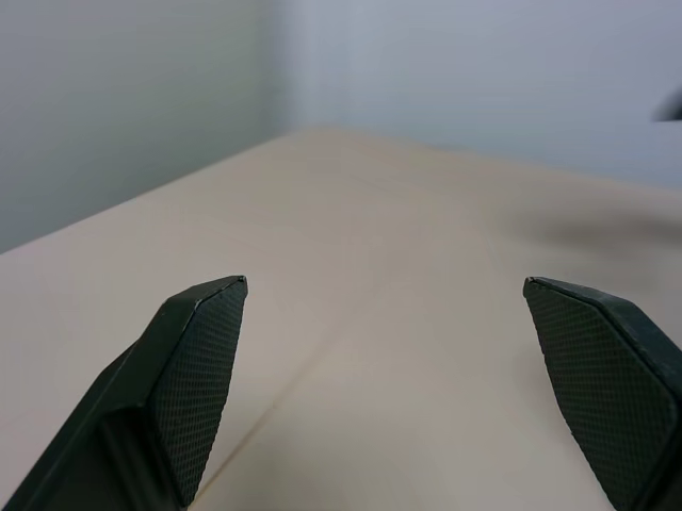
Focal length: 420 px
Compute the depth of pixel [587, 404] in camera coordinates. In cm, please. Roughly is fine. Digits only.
8
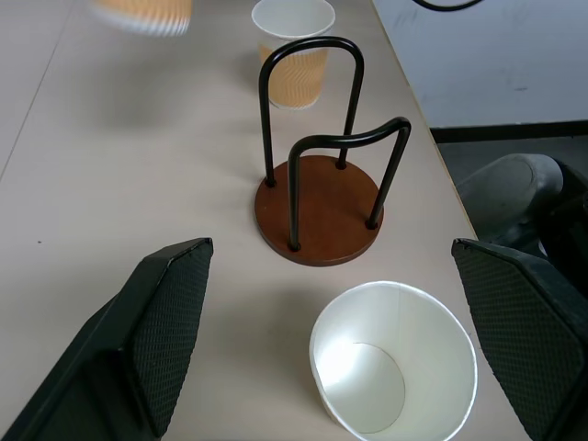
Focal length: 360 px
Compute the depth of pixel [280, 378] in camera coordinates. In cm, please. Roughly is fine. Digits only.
24
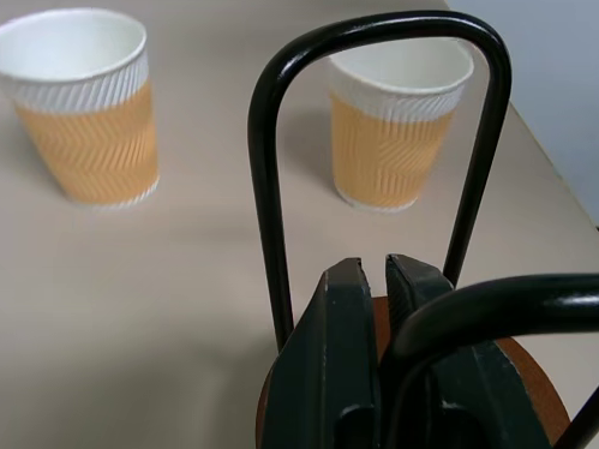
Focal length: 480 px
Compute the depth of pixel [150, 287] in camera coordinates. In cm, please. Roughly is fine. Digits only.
24
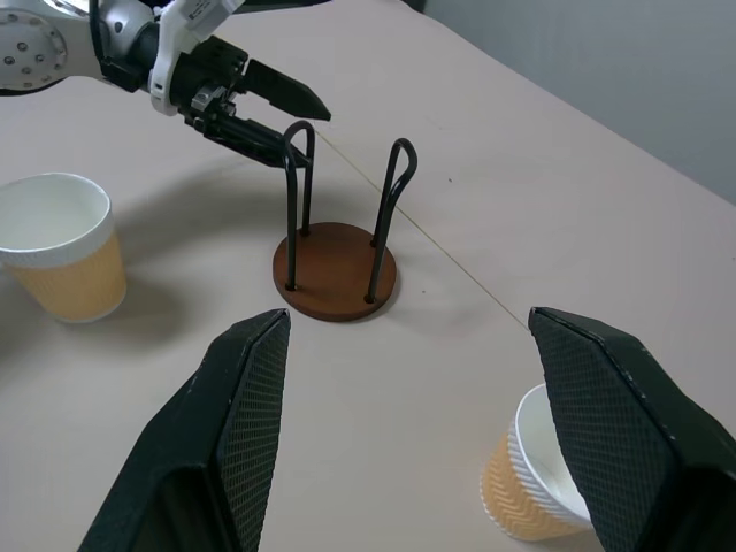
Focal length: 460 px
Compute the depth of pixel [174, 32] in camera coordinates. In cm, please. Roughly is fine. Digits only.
28
